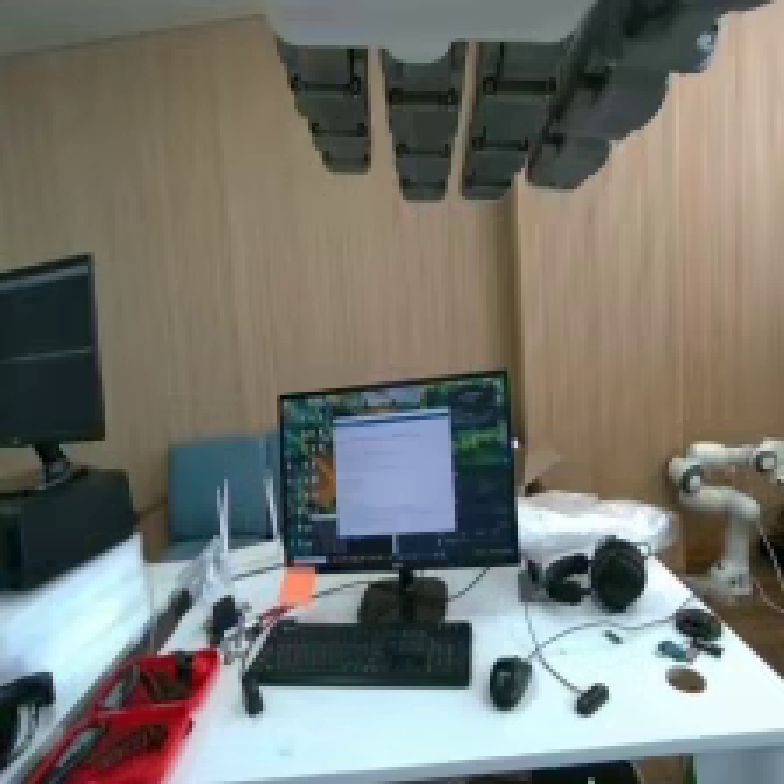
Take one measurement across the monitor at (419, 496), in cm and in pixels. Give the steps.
Physical size ≈ 52.5 cm
Edge pixels: (286, 504), (513, 491)
Size in pixels = √((513 − 286)² + (504 − 491)²) = 227 px
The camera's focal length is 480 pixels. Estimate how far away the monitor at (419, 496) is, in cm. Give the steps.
Depth = focal length × physical size ÷ size in pixels = 480 × 52.5 ÷ 227 = 111.0 cm
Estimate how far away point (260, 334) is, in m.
2.89
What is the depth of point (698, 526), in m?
2.68
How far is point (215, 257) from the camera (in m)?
2.87
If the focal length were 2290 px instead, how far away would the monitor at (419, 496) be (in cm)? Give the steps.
Depth = focal length × physical size ÷ size in pixels = 2290 × 52.5 ÷ 227 = 529.6 cm
